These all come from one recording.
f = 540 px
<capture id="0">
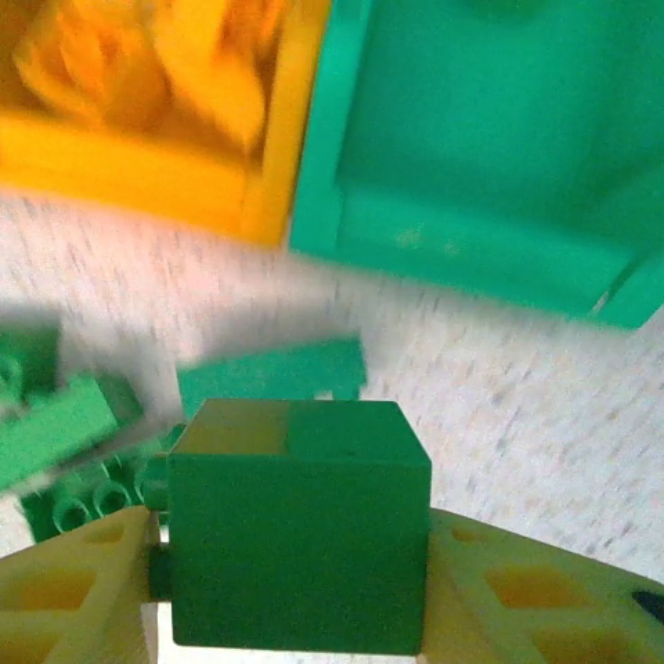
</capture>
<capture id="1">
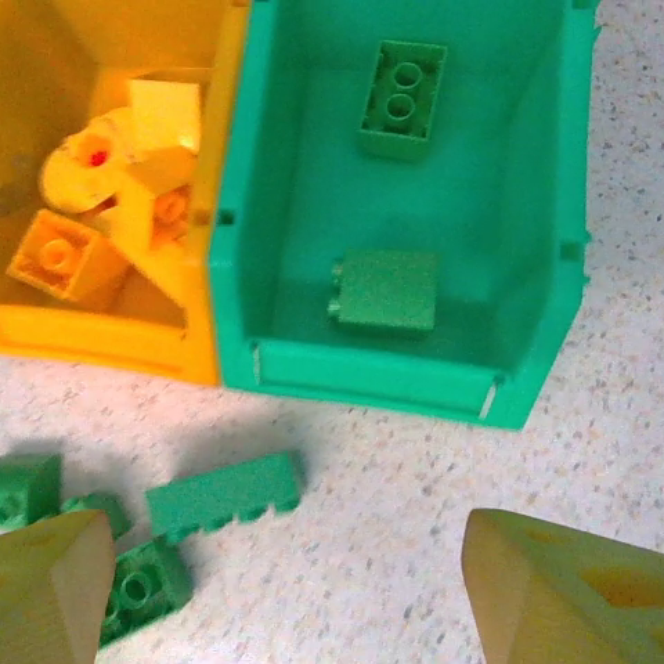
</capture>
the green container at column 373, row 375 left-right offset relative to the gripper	35 millimeters right
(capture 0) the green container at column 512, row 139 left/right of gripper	Right
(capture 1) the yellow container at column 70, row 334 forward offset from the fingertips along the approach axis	141 millimeters
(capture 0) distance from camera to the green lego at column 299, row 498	79 millimeters
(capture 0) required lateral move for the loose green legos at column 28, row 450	Left
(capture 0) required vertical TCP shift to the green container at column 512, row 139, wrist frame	49 millimeters up
